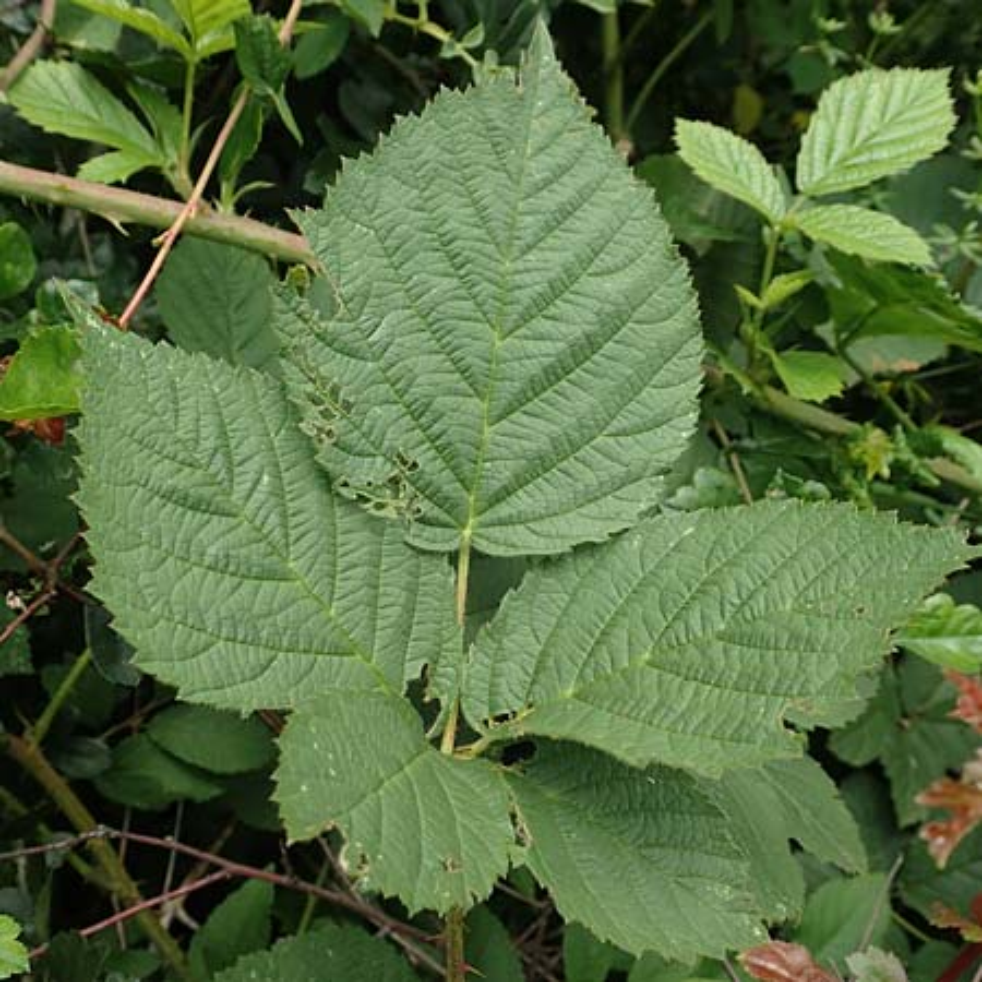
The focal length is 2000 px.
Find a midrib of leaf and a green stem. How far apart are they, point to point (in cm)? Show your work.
Midrib of leaf: at (496, 326), depth ≈ 33.8 cm
Green stem: at (614, 75), depth ≈ 51.0 cm
Difference across the image ≈ 8.4 cm
Depth difference = 51.0 - 33.8 = 17.2 cm
Distance = √(difference across the image² + depth difference²) = √(8.4² + 17.2²) = 19.1 cm
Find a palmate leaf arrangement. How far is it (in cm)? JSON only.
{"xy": [478, 461], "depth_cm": 34.0}
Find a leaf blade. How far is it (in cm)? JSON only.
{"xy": [241, 537], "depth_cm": 32.2}
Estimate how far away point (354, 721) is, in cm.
31.1
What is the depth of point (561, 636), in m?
0.33
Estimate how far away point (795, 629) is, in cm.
32.0
